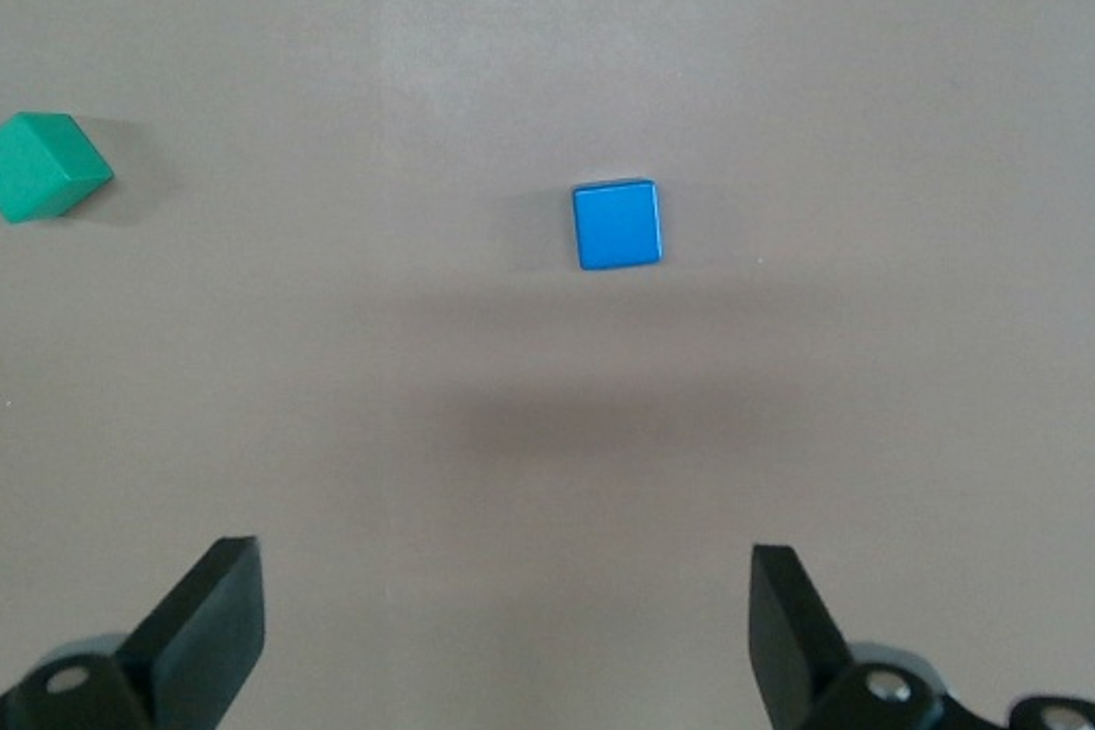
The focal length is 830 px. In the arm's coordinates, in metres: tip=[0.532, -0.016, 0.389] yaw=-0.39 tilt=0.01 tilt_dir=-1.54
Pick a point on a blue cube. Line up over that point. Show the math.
Blue cube: at (617, 211)
Going straight down, the gripper lands at: (544, 277)
Offset right in the picture ≈ 0.046 m
Offset up in the picture ≈ 0.046 m
Picture right, in the arm's axes = (cos(yaw), sin(yaw)) = (cos(-0.39), sin(-0.39)) = (0.925, -0.380)
Picture up, in the arm's axes = (-sin(yaw), cos(yaw)) = (0.380, 0.925)
Move = offset right * picture right + offset up * picture up = 0.046 * (0.925, -0.380) + 0.046 * (0.380, 0.925) = (0.060, 0.025) m
New position = tip + move = (0.532, -0.016) + (0.060, 0.025) = (0.592, 0.009) m
Length of the move = sqrt(0.060^2 + 0.025^2) = 0.065 m
Already lined up (within 0.02 m)? 0.065 >= 0.02, so no
